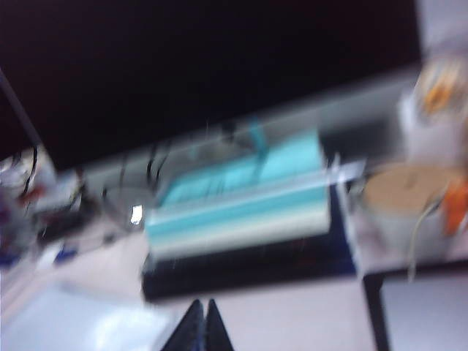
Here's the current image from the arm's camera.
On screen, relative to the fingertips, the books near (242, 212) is higher.
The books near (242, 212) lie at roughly 43 centimeters from the camera.
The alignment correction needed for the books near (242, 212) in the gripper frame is 1 centimeter to the right and 19 centimeters down.
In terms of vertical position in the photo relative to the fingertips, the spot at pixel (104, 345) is further down.
